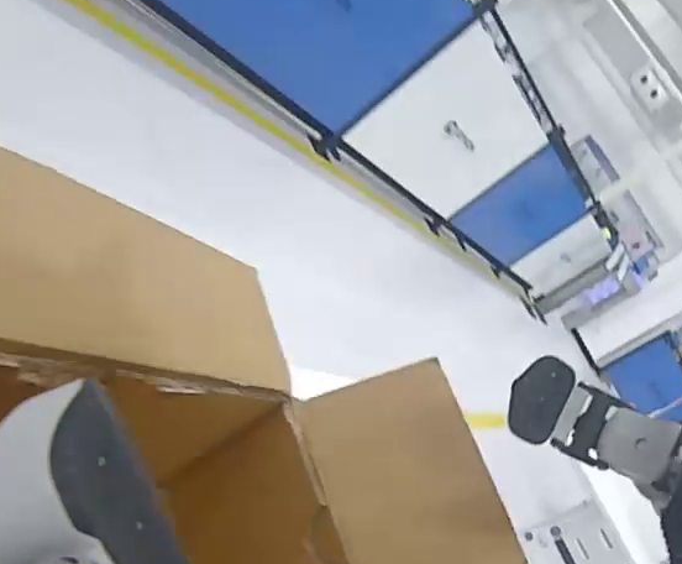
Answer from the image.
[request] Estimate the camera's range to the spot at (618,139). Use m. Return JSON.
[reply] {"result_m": 5.678}
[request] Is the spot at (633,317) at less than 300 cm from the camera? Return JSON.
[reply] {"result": false}
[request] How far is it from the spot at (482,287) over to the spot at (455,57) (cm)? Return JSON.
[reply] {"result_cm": 214.7}
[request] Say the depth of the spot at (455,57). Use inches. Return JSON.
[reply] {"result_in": 126.1}
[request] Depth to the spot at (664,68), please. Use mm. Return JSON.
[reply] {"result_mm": 5588}
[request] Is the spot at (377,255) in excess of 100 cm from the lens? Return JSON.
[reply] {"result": true}
